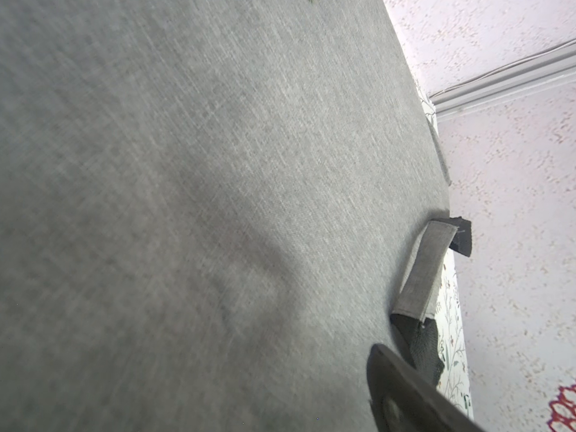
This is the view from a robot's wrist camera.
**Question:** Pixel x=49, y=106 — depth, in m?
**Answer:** About 0.060m.

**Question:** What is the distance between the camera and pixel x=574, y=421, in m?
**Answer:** About 0.464m.

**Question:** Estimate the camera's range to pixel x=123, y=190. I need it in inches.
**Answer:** About 2.8in.

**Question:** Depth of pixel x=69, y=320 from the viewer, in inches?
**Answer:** About 2.4in.

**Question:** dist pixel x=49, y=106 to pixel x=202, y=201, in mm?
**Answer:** About 47mm.

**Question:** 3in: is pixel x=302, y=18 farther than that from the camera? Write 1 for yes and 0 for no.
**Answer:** 1

